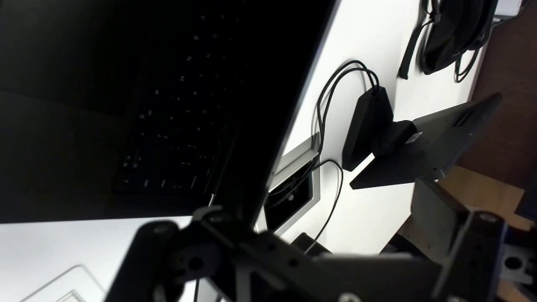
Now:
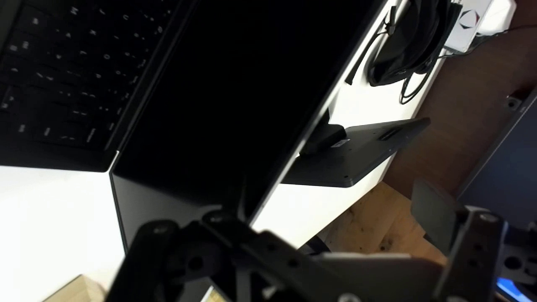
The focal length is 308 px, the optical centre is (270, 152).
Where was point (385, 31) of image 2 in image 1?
[429, 20]
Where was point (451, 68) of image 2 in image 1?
[500, 32]
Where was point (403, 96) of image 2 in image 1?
[458, 74]
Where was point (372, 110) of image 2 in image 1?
[430, 97]
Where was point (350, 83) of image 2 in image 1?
[405, 77]
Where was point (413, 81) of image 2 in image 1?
[465, 57]
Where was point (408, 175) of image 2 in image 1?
[481, 152]
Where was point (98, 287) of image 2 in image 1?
out of view
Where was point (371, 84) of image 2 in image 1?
[426, 73]
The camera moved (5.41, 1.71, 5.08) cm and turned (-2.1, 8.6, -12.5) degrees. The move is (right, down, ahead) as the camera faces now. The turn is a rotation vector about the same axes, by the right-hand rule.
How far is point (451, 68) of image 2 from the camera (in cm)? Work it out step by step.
Match in image 1: (500, 32)
Lens distortion: small
With the camera's turn undone = (500, 32) rotated by (2.1, -8.6, 12.5) degrees = (456, 75)
Shift in y = 75 - 68 = 7 px, too small to triangulate
Depth ~ 108.5 cm
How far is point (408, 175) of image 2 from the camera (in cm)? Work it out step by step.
Match in image 1: (481, 152)
Lens distortion: small
With the camera's turn undone = (481, 152) rotated by (2.1, -8.6, 12.5) degrees = (416, 178)
Shift in x = 416 - 408 = 8 px, too small to triangulate
Depth ~ 136.8 cm
